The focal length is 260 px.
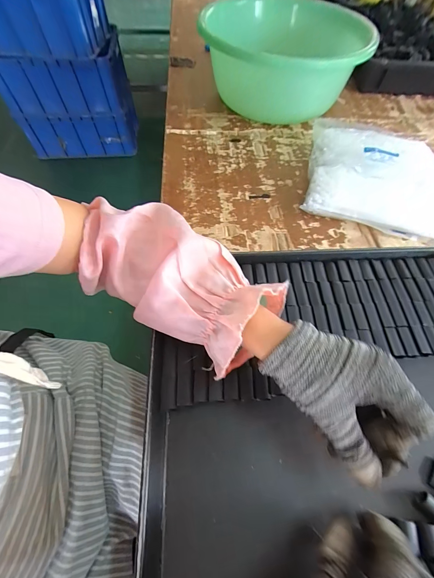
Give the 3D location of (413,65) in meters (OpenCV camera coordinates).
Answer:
(0.406, -0.458, 0.556)

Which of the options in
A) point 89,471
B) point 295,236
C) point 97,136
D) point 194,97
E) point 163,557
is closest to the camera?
point 163,557

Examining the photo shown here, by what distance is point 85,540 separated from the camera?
0.929 feet

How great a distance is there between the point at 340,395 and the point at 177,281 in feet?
0.480

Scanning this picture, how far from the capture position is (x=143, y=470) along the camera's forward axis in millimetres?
210

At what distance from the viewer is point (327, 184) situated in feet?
1.293

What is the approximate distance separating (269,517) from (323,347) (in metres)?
0.158

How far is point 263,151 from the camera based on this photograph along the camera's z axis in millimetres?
493

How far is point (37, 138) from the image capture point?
173.9 centimetres

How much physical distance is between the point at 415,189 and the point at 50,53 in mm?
1734

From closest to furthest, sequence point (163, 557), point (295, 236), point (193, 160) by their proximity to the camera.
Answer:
point (163, 557) < point (295, 236) < point (193, 160)

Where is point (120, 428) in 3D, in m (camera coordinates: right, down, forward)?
(-0.122, 0.179, 0.332)

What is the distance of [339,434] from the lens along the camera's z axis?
0.167 metres

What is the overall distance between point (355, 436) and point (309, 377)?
47 millimetres

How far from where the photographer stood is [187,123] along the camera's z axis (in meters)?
0.535

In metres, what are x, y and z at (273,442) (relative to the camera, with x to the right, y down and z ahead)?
(0.053, 0.144, 0.239)

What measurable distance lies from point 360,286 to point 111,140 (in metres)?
1.894

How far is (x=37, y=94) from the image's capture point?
1491mm

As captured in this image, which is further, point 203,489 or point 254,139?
point 254,139

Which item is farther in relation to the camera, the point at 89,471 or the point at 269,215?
the point at 269,215

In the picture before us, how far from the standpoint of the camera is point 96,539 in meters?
0.294

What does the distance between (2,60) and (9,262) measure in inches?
70.97

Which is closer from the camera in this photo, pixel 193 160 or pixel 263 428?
pixel 263 428
